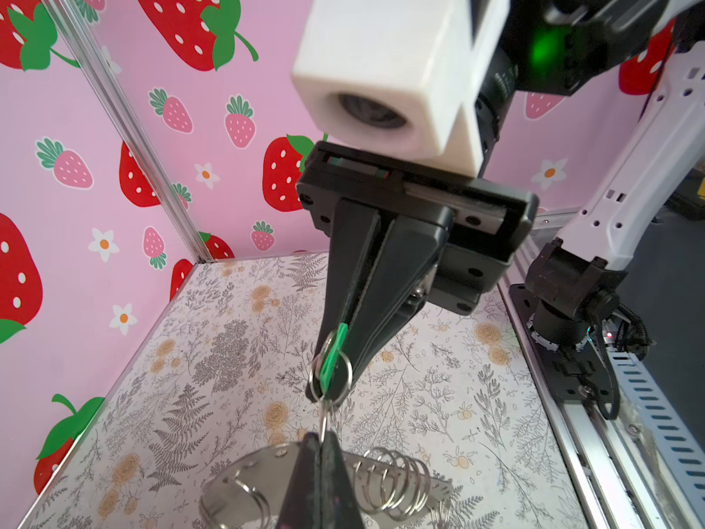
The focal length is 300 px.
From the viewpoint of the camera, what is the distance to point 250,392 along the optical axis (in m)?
0.472

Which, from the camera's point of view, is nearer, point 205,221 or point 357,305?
point 357,305

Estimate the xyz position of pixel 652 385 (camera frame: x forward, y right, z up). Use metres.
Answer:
(0.408, 0.372, -0.142)

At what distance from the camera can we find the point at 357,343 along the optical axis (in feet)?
0.387

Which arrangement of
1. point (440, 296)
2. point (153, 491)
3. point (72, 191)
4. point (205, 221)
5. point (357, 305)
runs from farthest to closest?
point (205, 221) → point (72, 191) → point (153, 491) → point (440, 296) → point (357, 305)

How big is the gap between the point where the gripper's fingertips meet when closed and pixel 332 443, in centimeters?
1.1

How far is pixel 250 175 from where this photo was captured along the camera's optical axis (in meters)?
0.679

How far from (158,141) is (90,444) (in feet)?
1.904

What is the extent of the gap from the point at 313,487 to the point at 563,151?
2.404ft

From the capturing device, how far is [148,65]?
553 mm

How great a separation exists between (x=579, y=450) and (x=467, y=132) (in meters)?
0.435

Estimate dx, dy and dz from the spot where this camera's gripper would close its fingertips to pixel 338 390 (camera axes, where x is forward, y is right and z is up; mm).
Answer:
(26, 5, 7)

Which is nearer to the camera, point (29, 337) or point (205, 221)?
point (29, 337)

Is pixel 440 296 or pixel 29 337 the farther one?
pixel 29 337

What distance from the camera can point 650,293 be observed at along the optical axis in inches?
20.03

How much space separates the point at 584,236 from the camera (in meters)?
0.367

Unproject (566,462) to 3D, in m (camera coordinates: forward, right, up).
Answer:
(0.360, 0.245, -0.214)

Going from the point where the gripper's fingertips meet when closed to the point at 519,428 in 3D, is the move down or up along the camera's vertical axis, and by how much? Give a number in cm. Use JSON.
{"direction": "down", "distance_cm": 13.9}

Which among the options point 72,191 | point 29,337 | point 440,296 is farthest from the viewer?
point 72,191

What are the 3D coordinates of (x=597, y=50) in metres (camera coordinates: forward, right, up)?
(0.169, 0.122, 0.101)

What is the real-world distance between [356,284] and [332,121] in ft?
0.206

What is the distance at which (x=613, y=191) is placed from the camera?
1.148 feet

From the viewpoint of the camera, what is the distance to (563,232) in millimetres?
385

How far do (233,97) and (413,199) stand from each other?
59.7 centimetres

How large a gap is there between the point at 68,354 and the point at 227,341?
271mm

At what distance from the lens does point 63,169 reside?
19.30 inches

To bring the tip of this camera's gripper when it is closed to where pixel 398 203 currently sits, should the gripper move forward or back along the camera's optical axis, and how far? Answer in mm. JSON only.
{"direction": "forward", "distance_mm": 34}
